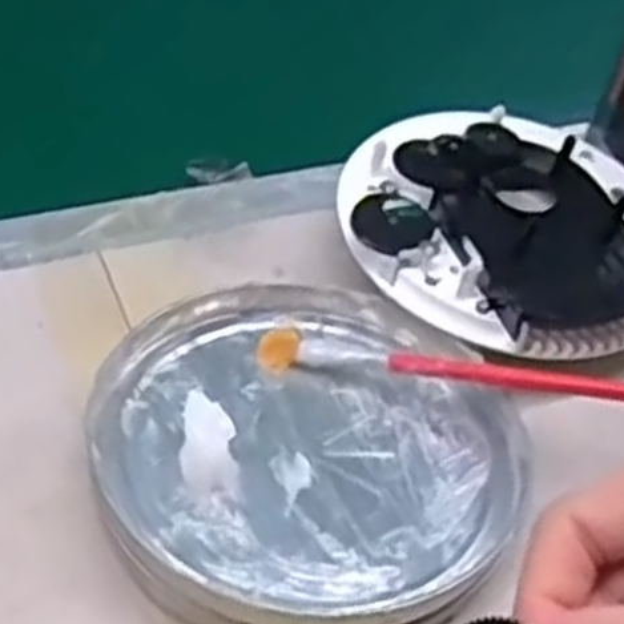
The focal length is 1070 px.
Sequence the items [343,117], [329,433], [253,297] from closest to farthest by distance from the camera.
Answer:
[329,433] < [253,297] < [343,117]

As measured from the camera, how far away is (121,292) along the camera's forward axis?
14.94 inches

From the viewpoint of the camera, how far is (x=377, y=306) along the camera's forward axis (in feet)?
1.193

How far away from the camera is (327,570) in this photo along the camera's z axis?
0.955 ft

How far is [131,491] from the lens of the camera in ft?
0.992

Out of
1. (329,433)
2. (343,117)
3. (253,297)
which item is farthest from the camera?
(343,117)

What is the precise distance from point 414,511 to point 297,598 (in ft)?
0.158

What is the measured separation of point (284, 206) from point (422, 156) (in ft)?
0.212

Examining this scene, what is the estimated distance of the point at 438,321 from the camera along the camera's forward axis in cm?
35.6

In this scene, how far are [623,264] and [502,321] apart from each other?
0.173 ft

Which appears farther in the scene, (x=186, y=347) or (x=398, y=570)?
(x=186, y=347)

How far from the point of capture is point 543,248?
369 millimetres

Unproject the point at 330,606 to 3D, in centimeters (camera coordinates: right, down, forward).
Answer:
(0.5, 7.8, 28.2)

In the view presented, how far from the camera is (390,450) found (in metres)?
0.329

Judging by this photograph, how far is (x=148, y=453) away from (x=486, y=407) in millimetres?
110

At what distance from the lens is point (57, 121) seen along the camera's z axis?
0.794 meters

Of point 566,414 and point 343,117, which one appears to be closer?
point 566,414

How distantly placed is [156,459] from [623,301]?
0.167 meters

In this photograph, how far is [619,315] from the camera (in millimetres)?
362

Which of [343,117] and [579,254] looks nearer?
[579,254]

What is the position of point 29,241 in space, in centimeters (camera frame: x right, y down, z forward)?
(-10.5, -2.6, 39.5)

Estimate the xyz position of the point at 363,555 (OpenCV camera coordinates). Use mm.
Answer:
(15, 68, 297)

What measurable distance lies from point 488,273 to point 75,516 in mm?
155
